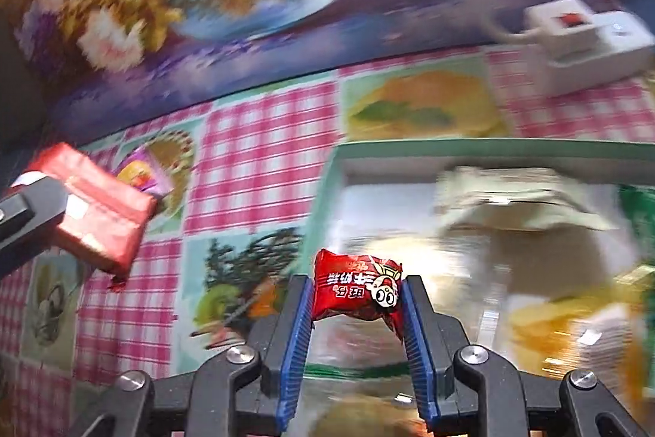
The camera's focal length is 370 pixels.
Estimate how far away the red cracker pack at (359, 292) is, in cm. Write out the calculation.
Actual size ≈ 2.1 cm
Opposite edges: (354, 317), (367, 255)
Size in the image = √((367 - 354)² + (317 - 255)²) = 63 px
Depth = focal length · actual size / size in the image = 370 · 2.1 / 63 = 12.3 cm
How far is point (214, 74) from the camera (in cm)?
30.8
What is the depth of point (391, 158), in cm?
21.9
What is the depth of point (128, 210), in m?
0.15
